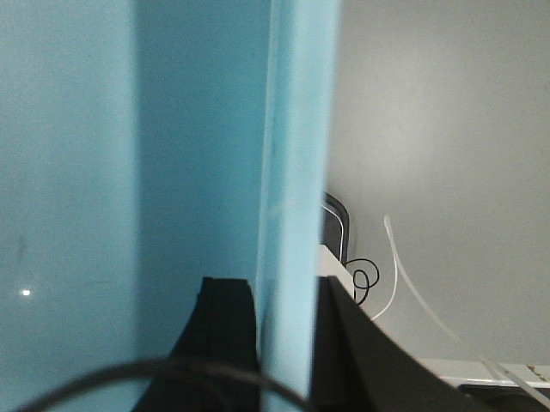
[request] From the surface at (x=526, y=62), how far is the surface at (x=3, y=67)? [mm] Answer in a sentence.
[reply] The surface at (x=3, y=67) lies at a distance from the surface at (x=526, y=62) of about 1159 mm.
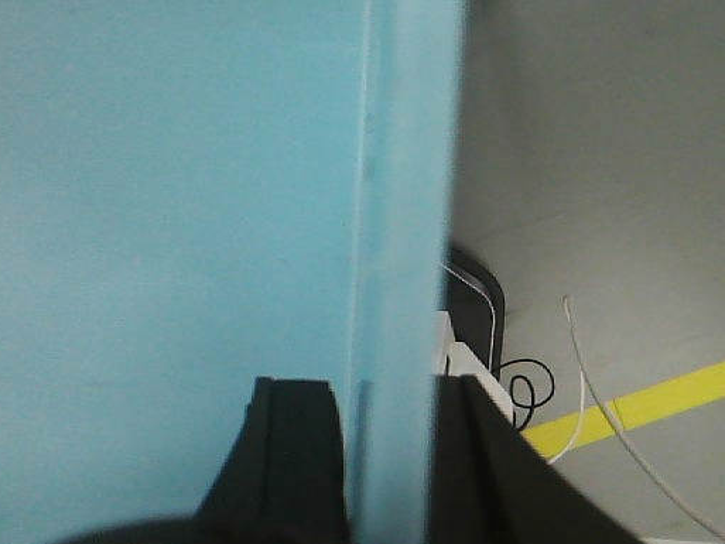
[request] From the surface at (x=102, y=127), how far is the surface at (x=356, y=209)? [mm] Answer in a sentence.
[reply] The surface at (x=356, y=209) lies at a distance from the surface at (x=102, y=127) of about 75 mm.
